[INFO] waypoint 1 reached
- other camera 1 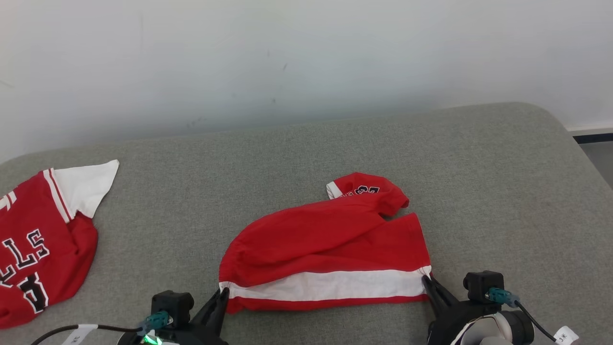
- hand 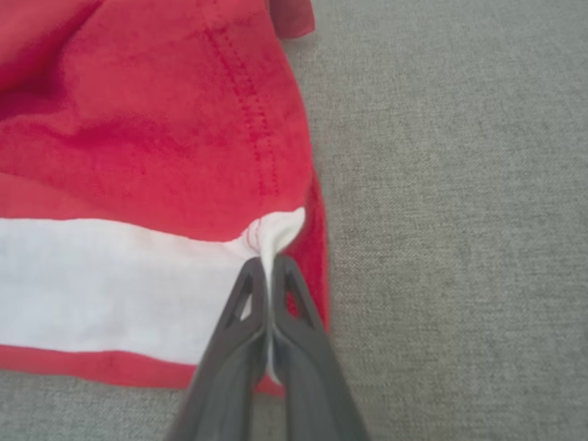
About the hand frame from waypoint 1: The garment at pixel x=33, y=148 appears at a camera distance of 0.127 meters.
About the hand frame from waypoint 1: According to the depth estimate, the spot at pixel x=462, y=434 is 0.087 meters from the camera.
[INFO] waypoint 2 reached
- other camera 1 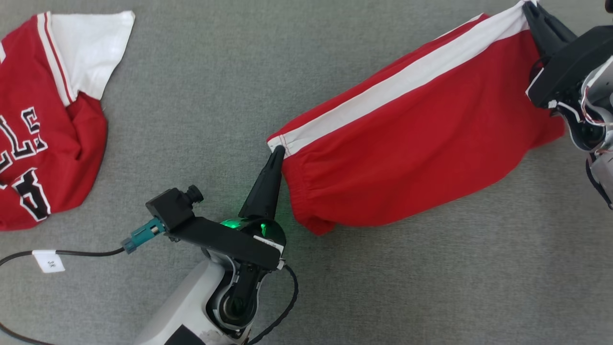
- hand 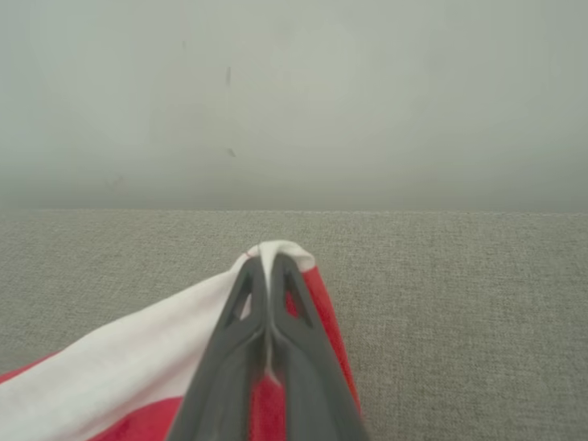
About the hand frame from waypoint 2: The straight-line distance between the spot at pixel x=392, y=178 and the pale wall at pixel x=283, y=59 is 0.162 meters.
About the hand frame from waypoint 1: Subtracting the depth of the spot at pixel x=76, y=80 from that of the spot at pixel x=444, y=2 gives 0.068 meters.
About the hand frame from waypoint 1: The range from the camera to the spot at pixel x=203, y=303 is 0.101 meters.
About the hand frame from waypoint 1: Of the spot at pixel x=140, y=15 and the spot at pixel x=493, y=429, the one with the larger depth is the spot at pixel x=140, y=15.
